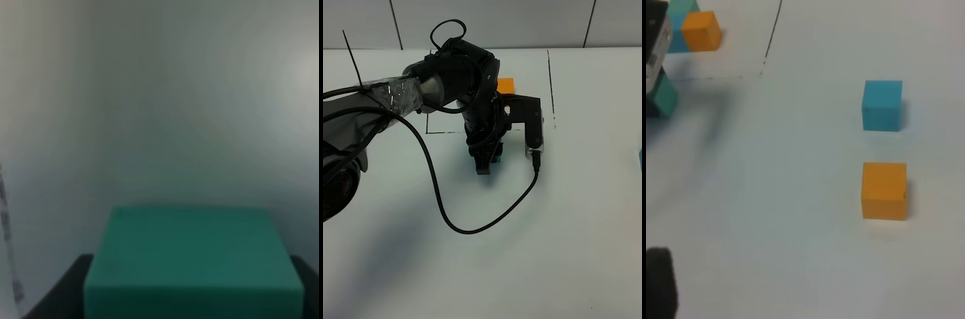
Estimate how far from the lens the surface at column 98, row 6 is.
12.3 cm.
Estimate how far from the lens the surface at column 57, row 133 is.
13.7 cm.
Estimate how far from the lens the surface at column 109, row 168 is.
13.7 cm.
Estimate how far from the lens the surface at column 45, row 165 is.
14.0 cm.
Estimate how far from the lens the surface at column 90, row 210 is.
14.3 cm.
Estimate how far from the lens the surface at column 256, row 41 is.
12.0 cm.
